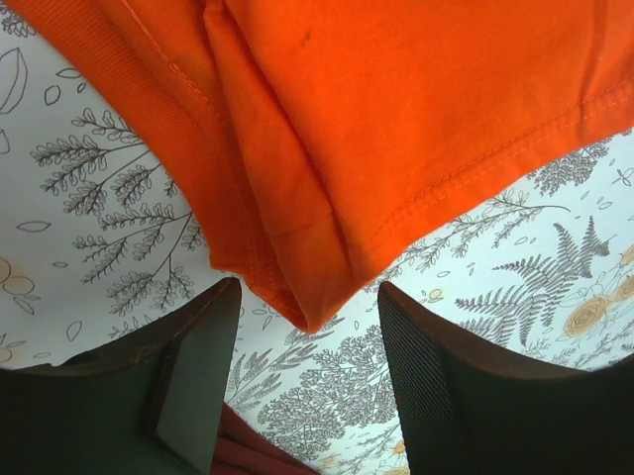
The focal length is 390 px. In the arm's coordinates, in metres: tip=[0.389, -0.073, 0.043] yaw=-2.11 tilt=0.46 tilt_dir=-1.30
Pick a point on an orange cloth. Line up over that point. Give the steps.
Orange cloth: pixel (324, 131)
Going straight down, the gripper lands at: (305, 287)
Offset right in the image ≈ 0.005 m
Offset up in the image ≈ 0.060 m
Image right, in the arm's axes = (cos(yaw), sin(yaw)) = (cos(-2.11), sin(-2.11)) = (-0.513, -0.858)
Image up, in the arm's axes = (-sin(yaw), cos(yaw)) = (0.858, -0.513)
Move = offset right × image right + offset up × image up = 0.005 × (-0.513, -0.858) + 0.060 × (0.858, -0.513) = (0.049, -0.035) m
Goal = tip + move = (0.389, -0.073) + (0.049, -0.035) = (0.438, -0.108) m
Length of the move = √(0.049² + (-0.035)²) = 0.060 m
Lined up before moving (within 0.02 m)? 0.060 ≥ 0.02, so no
